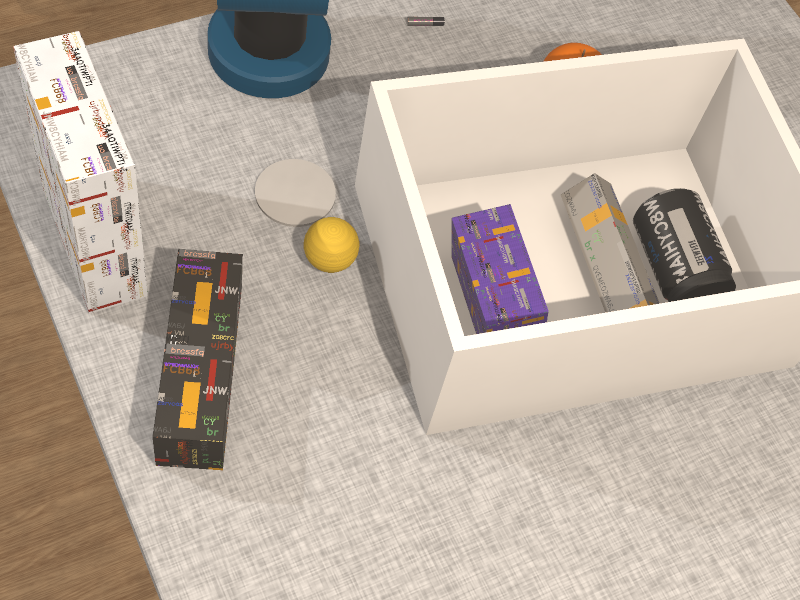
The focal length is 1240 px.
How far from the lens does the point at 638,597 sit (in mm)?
1142

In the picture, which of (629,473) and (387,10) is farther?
(387,10)

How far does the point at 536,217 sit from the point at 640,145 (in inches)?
6.08

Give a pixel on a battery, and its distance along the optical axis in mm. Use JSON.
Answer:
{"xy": [425, 21], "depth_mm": 1465}

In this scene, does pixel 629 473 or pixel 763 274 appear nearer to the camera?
pixel 629 473

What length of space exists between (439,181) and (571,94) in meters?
0.17

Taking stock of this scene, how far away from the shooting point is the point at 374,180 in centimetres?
124.6

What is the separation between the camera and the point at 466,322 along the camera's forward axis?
1267 millimetres

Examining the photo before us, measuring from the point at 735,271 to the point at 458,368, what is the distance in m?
0.41

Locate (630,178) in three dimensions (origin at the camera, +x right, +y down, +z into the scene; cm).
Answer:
(25.8, -13.6, 138.9)

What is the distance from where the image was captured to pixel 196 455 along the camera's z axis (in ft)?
3.70

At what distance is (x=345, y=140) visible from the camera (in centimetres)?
137.1

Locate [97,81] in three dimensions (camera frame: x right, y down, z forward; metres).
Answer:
(-0.266, -0.192, 1.094)

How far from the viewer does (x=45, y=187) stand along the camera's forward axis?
49.19 inches

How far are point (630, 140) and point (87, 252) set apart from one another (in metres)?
0.61

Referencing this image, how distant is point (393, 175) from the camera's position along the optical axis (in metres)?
1.17

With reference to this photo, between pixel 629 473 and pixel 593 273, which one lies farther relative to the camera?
pixel 593 273

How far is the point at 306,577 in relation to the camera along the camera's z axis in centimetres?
111.3

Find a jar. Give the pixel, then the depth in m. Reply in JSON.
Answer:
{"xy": [682, 246], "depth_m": 1.262}
